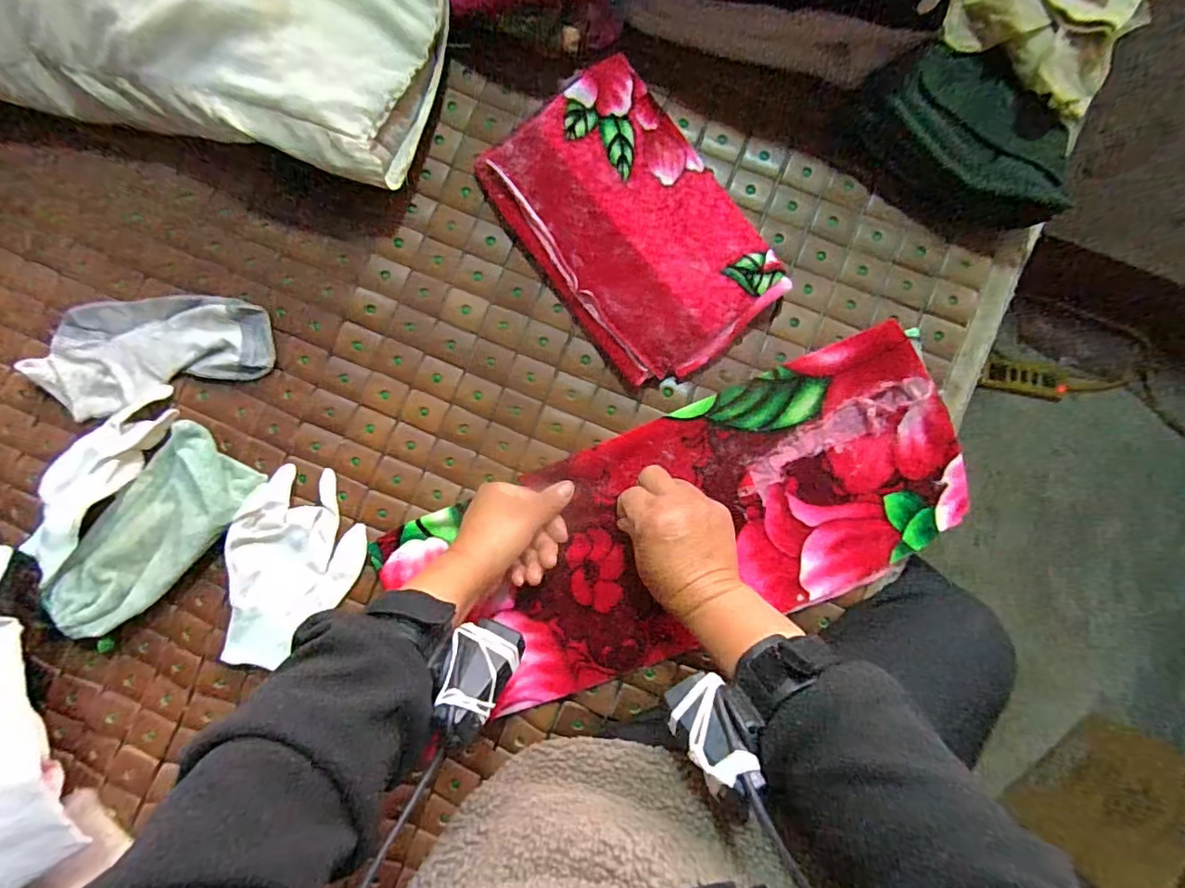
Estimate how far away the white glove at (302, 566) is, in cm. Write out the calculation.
Endpoints: (282, 465), (282, 661)
True span ≈ 15.9 cm
Span in the image = 661 - 465 = 196 px
Focal length ≈ 540 px
Distance = focal length · true span / span in the image = 540 · 15.9 / 196 = 43.8 cm
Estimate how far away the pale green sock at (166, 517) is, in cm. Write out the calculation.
Endpoints: (219, 449), (66, 636)
True span ≈ 20.1 cm
Span in the image = √((219 - 66)² + (636 - 449)²) = 242 px
Distance = focal length · true span / span in the image = 540 · 20.1 / 242 = 44.9 cm
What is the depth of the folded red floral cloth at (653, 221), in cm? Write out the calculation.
Endpoints: (540, 109), (724, 351)
True span ≈ 24.7 cm
Span in the image = √((724 - 540)² + (351 - 109)²) = 304 px
Distance = focal length · true span / span in the image = 540 · 24.7 / 304 = 43.9 cm
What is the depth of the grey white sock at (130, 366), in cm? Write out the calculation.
Endpoints: (24, 376), (268, 313)
True span ≈ 21.7 cm
Span in the image = √((268 - 24)² + (376 - 313)²) = 252 px
Distance = focal length · true span / span in the image = 540 · 21.7 / 252 = 46.5 cm
